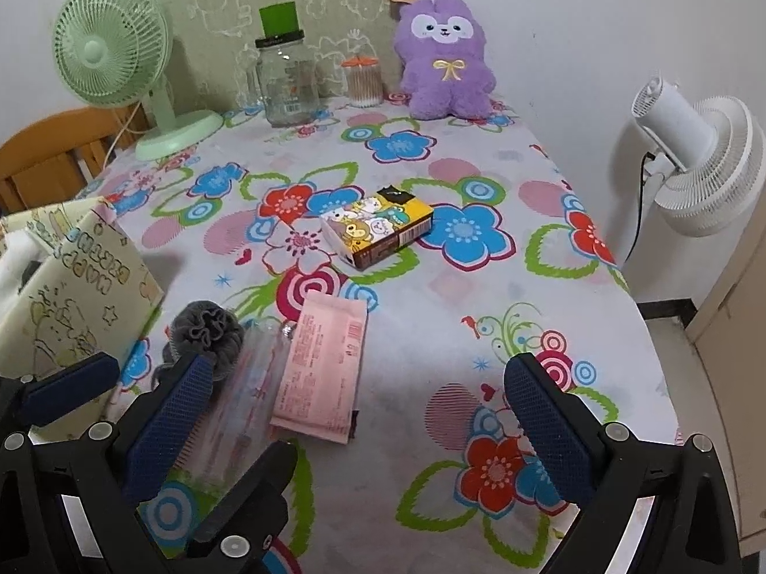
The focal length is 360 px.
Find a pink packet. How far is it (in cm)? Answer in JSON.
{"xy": [317, 391], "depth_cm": 17.3}
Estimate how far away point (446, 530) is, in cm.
12.1
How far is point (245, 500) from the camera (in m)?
0.073
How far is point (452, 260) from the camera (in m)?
0.251
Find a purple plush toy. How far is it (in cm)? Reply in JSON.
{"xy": [439, 40], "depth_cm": 42.1}
